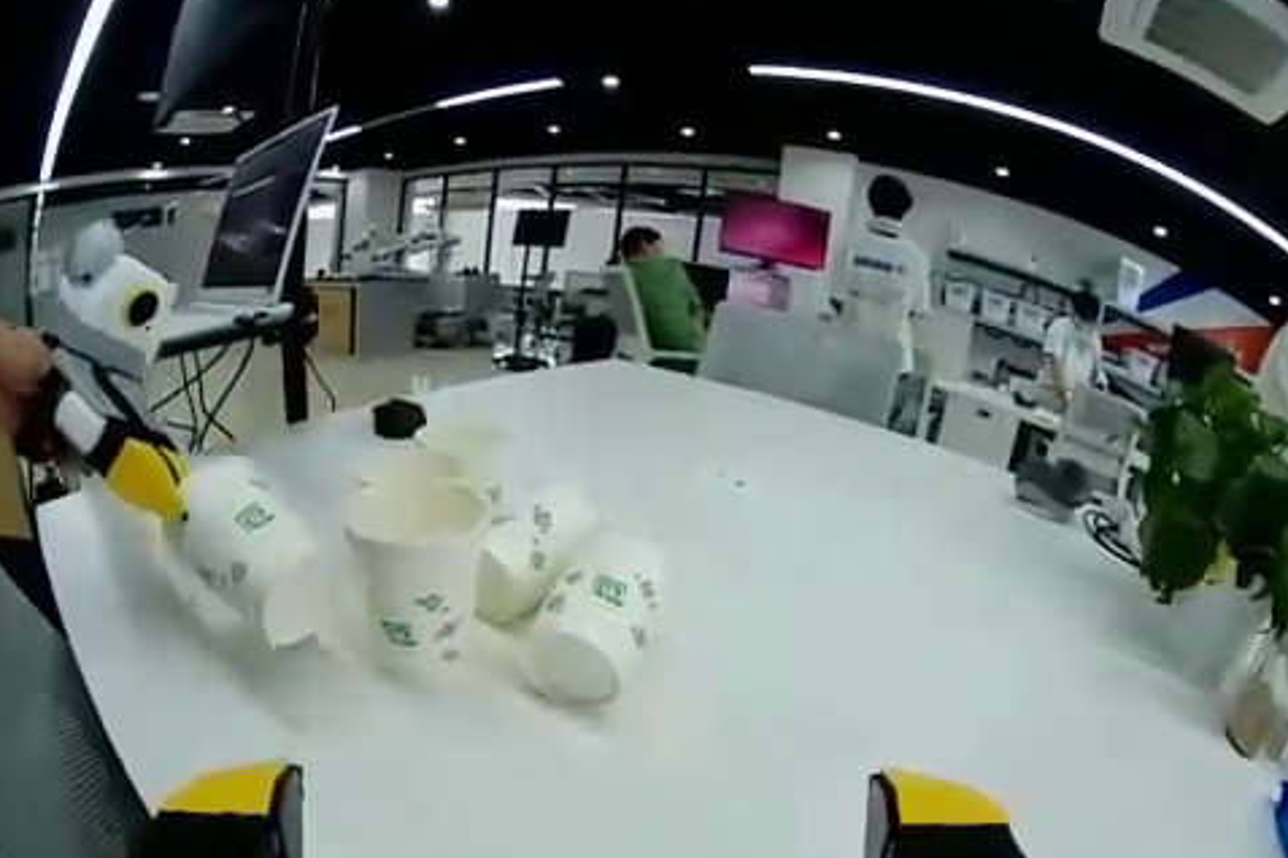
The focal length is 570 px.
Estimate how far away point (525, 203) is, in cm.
494.1
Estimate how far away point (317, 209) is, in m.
4.785
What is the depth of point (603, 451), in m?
0.676
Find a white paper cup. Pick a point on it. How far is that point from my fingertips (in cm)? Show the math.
Where the fingertips would meet: at (627, 732), depth ≈ 12.8 cm
White paper cup: at (411, 584), depth ≈ 25.5 cm
Ahead = object depth - fingertip depth = 25.5 - 12.8 = 12.7 cm
Right of the fingertips ≈ -8.9 cm
Down from the fingertips ≈ -1.6 cm
Straight-line distance = sqrt(ahead^2 + right^2 + down^2) = sqrt(12.7^2 + (-8.9)^2 + (-1.6)^2) = 15.6 cm
